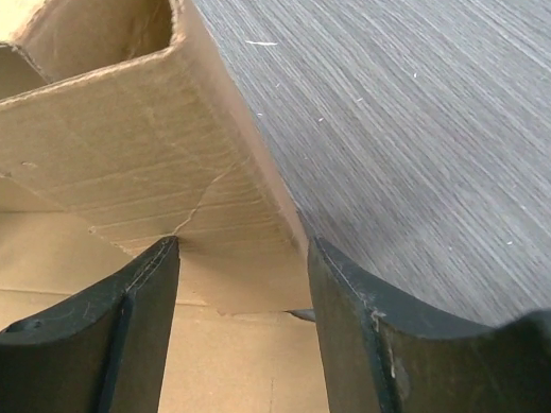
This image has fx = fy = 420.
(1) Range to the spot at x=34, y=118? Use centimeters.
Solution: 8.4 centimeters.
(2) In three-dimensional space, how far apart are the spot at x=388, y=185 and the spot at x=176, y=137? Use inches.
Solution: 6.7 inches.
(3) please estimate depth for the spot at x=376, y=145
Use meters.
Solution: 0.251 meters.
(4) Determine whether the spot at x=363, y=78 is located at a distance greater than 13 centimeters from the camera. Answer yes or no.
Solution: Yes.
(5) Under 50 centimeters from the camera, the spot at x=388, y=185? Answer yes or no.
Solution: Yes.
